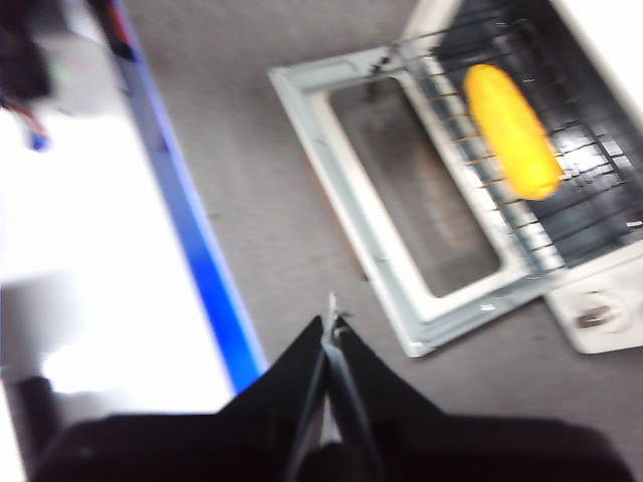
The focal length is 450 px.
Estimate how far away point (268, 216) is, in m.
0.426
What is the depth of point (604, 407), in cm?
43.2
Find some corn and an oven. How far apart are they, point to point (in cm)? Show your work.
Corn: at (510, 131), depth ≈ 39.3 cm
Oven: at (603, 311), depth ≈ 37.7 cm
Difference in the image plane ≈ 16.9 cm
Depth difference = 39.3 - 37.7 = 1.6 cm
Straight-line distance = √(difference in the image plane² + depth difference²) = √(16.9² + 1.6²) = 17.0 cm
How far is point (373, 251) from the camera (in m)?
0.394
